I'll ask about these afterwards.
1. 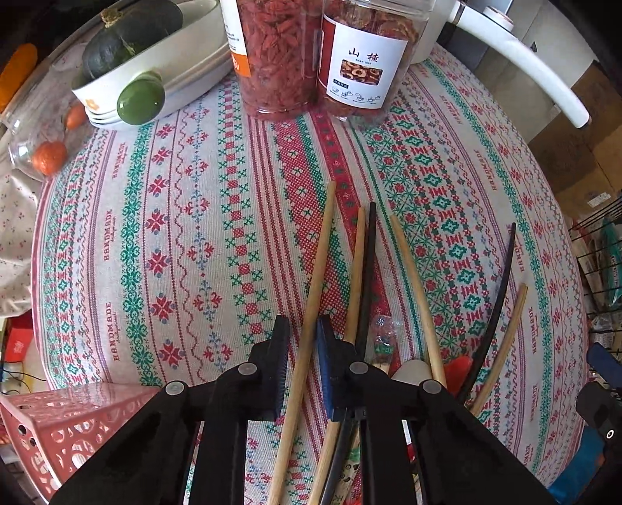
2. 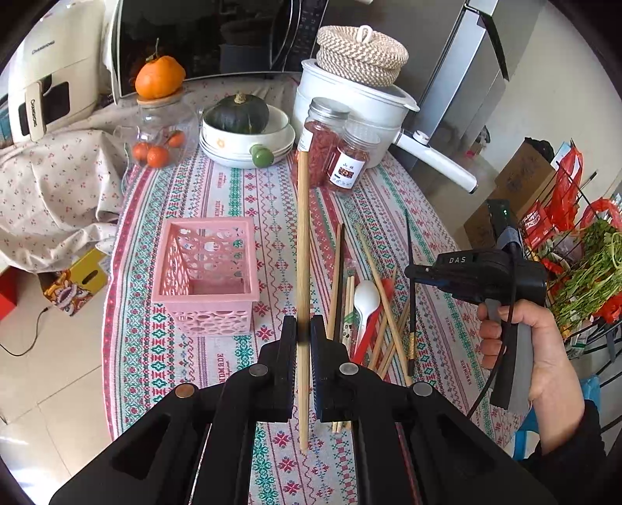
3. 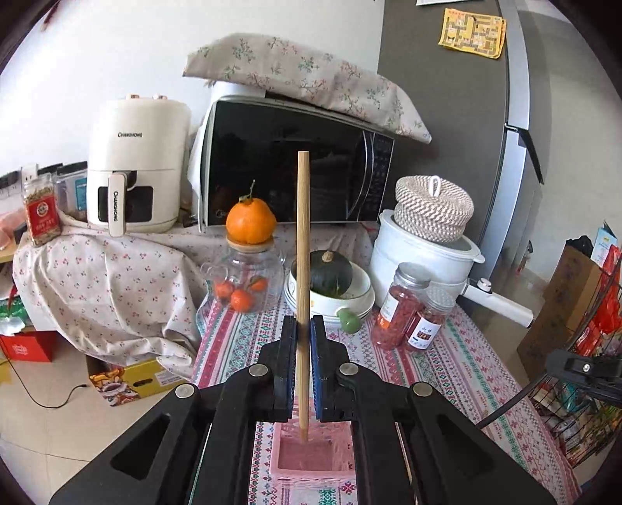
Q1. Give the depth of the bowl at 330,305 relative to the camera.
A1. 374 mm

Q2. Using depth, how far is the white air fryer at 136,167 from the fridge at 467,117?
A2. 842 mm

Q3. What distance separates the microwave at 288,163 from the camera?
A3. 453 mm

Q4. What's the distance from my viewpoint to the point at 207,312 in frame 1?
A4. 126 mm

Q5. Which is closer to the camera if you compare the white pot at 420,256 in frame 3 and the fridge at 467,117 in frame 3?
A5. The white pot

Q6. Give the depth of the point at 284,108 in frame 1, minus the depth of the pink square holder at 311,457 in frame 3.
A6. -60 mm

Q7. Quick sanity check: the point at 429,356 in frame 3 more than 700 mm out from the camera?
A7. No

